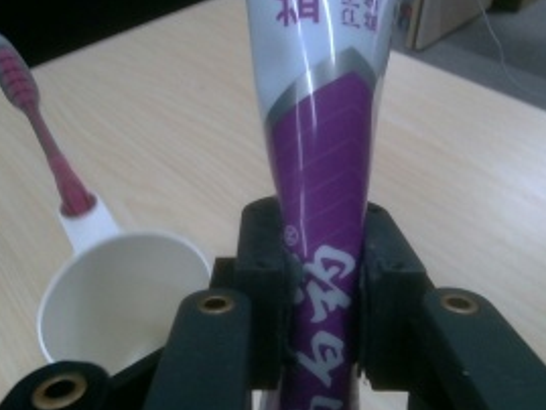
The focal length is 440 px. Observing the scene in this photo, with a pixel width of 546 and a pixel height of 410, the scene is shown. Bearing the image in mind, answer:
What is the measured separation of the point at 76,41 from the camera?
623 mm

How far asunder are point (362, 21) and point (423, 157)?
33.6 centimetres

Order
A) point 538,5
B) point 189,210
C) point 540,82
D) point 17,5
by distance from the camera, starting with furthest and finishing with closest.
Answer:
point 538,5 > point 540,82 > point 17,5 > point 189,210

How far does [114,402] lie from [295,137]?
0.167 feet

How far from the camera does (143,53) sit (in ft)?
1.764

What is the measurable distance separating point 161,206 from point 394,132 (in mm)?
225

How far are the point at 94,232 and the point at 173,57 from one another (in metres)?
0.366

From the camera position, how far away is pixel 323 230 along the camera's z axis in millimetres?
80

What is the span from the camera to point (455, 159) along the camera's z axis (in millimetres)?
389

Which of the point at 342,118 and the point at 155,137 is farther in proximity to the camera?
the point at 155,137

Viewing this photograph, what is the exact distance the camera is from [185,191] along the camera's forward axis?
371 millimetres

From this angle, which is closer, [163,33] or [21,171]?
[21,171]

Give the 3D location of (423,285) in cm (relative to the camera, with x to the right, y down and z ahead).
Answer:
(2.5, 1.4, 7.5)

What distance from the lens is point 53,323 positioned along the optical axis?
0.198 m

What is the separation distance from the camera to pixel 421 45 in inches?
71.87

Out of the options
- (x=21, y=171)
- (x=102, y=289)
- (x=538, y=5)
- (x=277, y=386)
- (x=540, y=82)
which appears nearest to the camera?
(x=277, y=386)

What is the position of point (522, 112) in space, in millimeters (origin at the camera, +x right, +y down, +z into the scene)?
(245, -91, 432)

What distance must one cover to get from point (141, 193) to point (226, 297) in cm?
31.9

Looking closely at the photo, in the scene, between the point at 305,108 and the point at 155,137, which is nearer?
the point at 305,108

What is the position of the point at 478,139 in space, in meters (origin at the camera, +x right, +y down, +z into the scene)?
(0.189, -0.061, 0.407)

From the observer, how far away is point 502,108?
0.438 metres

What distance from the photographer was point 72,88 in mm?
491

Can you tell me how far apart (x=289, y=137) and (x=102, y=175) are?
346mm
